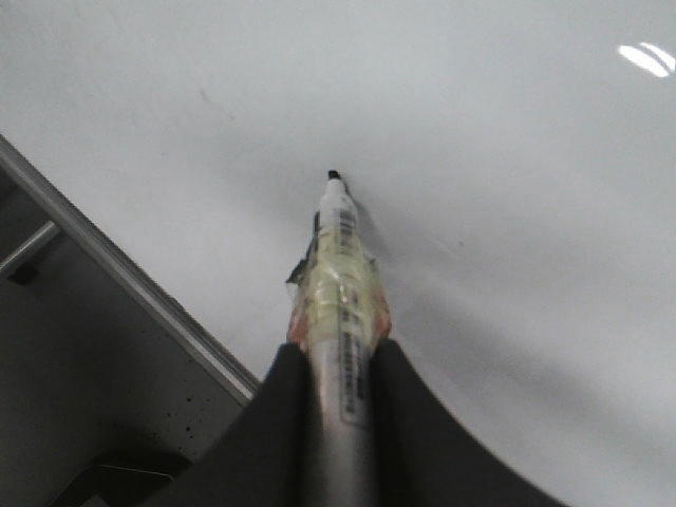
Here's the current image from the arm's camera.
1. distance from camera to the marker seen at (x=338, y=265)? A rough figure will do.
roughly 0.13 m
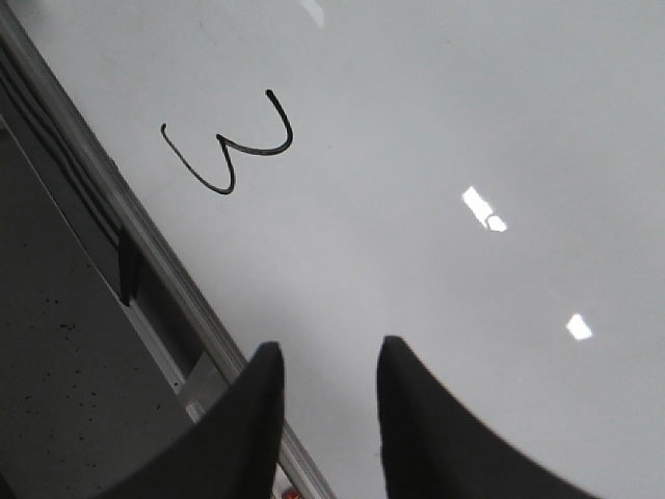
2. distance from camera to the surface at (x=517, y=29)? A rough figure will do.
roughly 0.25 m
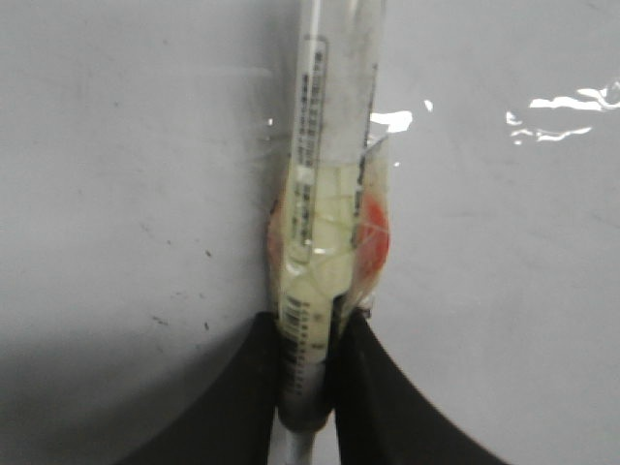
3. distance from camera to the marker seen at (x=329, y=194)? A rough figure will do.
roughly 0.09 m
